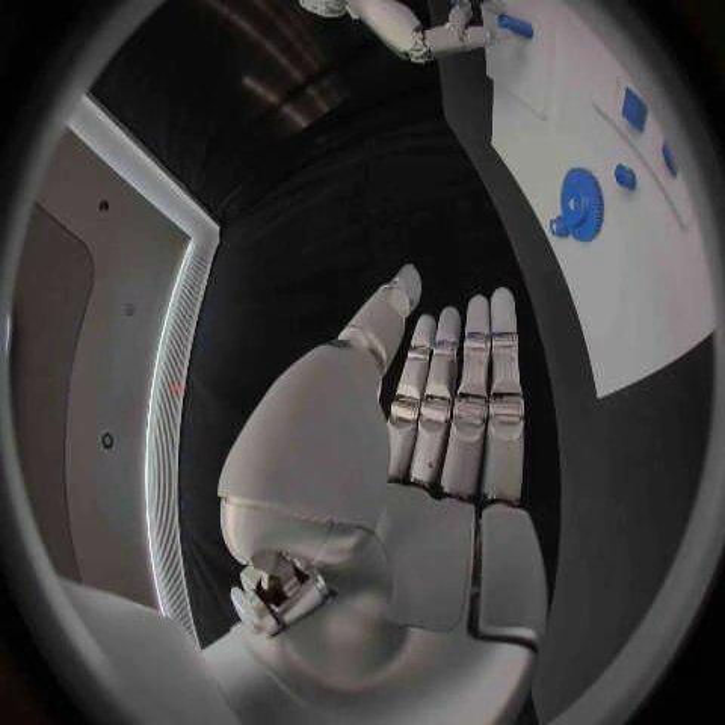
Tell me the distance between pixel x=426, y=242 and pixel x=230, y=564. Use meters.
Around 1.39 metres.
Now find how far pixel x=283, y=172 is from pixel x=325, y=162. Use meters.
Around 0.28 metres.
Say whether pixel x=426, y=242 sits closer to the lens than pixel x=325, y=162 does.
Yep.
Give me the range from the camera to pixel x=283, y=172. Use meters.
Around 1.00 metres.
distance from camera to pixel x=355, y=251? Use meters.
Around 0.75 metres.
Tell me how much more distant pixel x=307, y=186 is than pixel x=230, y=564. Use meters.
Around 0.31 metres.
